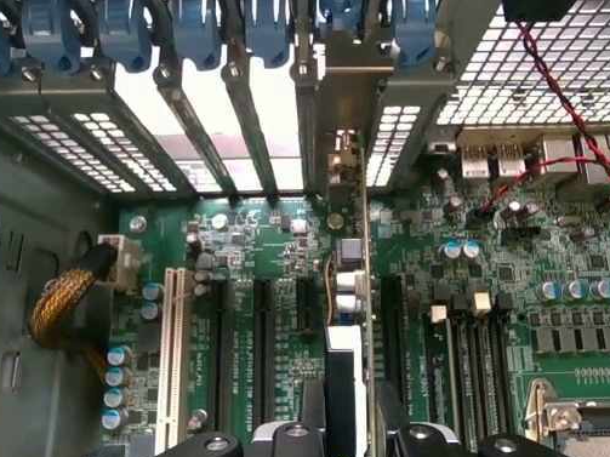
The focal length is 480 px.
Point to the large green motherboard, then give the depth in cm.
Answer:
(264, 273), 23.7 cm

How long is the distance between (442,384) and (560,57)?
0.15 metres

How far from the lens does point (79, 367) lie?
214 millimetres

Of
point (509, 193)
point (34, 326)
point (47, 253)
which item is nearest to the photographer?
point (34, 326)

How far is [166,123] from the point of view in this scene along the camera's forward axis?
0.548ft

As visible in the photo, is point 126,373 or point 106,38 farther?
point 126,373

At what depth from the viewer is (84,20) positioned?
0.13 m

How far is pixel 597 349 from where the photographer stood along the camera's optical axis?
221 mm

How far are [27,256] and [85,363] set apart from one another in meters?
0.06

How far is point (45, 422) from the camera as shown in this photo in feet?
0.62

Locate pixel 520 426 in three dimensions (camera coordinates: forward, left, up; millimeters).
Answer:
(216, -98, -90)

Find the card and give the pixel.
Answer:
(345, 388)

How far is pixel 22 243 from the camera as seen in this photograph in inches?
6.99

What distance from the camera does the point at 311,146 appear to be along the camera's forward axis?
0.602 feet

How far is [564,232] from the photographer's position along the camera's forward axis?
23.7 cm

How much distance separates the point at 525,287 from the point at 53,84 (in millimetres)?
216

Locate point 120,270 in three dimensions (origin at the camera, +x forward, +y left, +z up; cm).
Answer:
(21.7, 8.3, -1.9)

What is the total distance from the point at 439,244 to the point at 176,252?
132 mm
